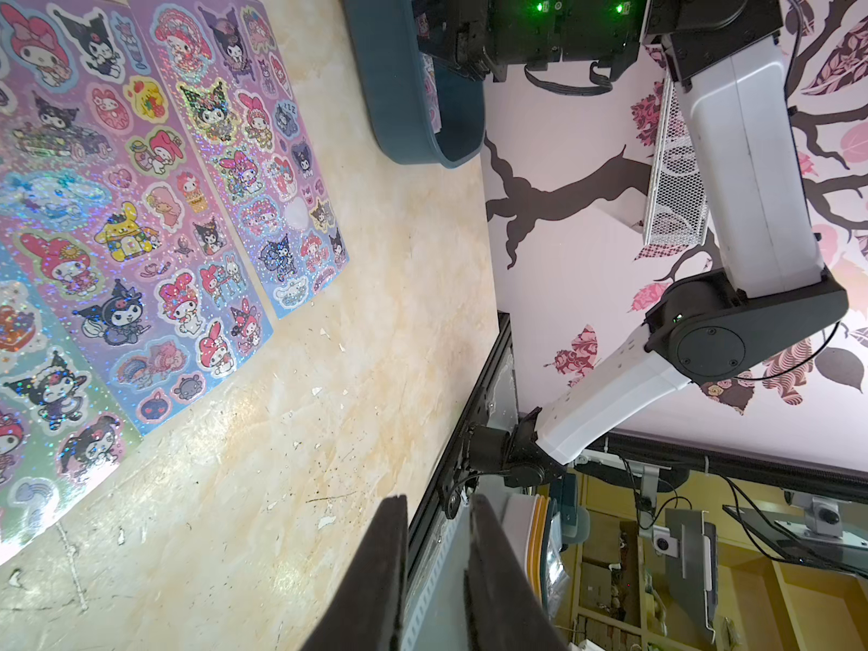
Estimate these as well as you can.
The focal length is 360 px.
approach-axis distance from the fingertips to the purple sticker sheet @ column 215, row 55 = 7 inches
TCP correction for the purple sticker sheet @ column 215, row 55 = left by 5 inches; up by 5 inches
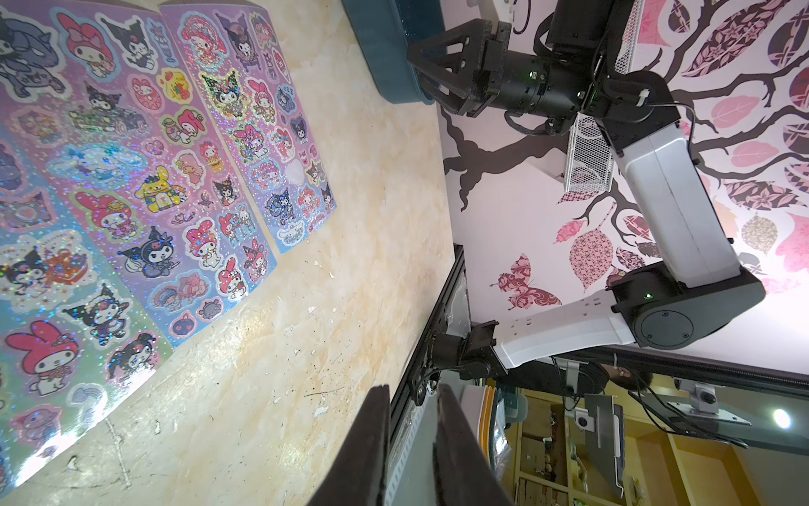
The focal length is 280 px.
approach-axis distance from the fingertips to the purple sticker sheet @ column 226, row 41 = 7 inches
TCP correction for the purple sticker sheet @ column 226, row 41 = left by 5 inches; up by 5 inches
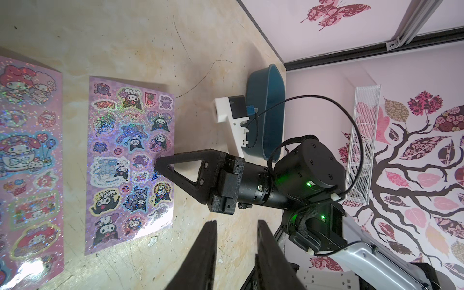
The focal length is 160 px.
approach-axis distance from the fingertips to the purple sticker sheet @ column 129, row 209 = 3 inches
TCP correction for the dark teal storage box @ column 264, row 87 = right by 3 inches; up by 1 inch
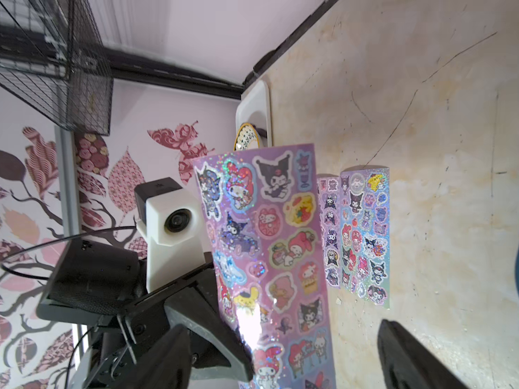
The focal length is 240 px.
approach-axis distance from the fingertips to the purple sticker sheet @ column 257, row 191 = 2 inches
